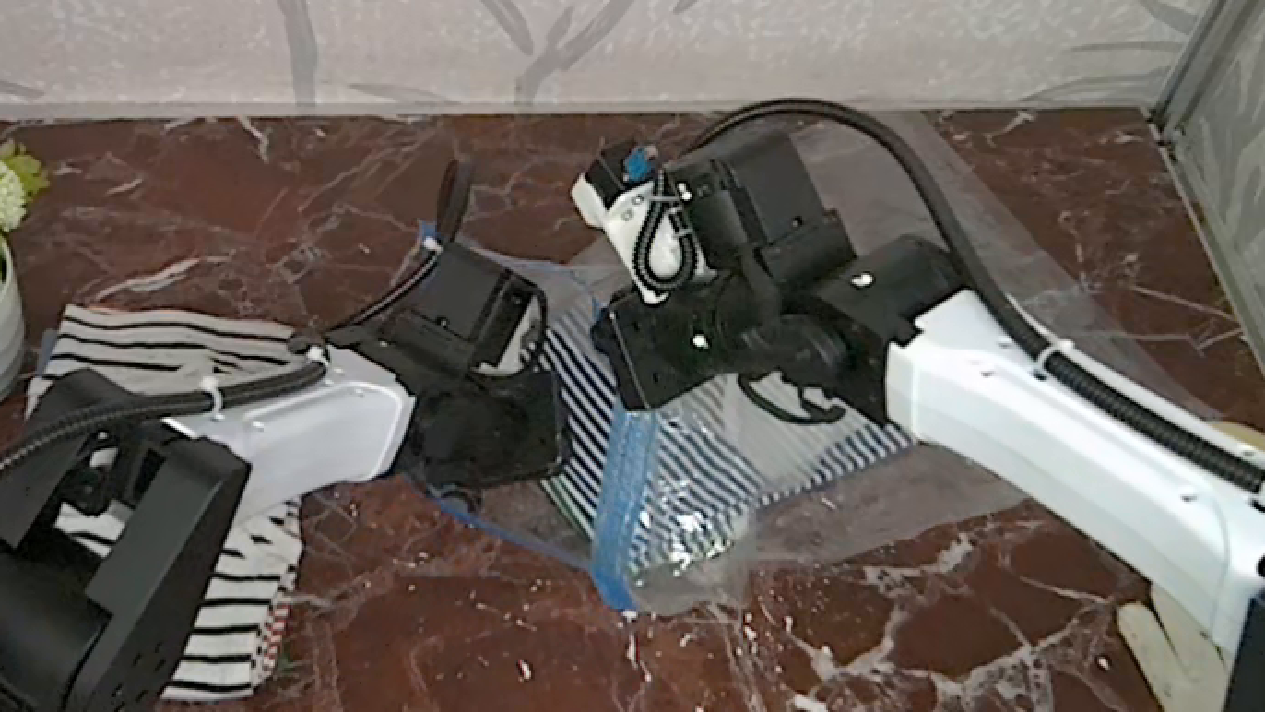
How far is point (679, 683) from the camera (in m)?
0.901
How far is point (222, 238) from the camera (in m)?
1.149
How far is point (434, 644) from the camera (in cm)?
91.9
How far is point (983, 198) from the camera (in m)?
1.171
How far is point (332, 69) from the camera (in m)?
1.245
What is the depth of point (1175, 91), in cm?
124.3
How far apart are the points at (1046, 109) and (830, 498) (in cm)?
51.5
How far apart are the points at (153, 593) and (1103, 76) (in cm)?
105.0
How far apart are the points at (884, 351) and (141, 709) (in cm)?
34.9
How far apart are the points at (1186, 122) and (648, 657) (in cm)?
74.4
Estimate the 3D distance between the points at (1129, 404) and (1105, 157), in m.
0.757
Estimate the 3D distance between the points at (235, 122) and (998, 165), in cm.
68.4
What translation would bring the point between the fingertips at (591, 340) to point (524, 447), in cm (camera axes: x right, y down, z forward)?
-4.2, 7.1, 1.6
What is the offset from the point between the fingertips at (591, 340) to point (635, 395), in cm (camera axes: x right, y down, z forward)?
1.6, 2.3, -10.8
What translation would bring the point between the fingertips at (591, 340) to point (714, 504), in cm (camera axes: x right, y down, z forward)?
9.5, 12.3, 8.9
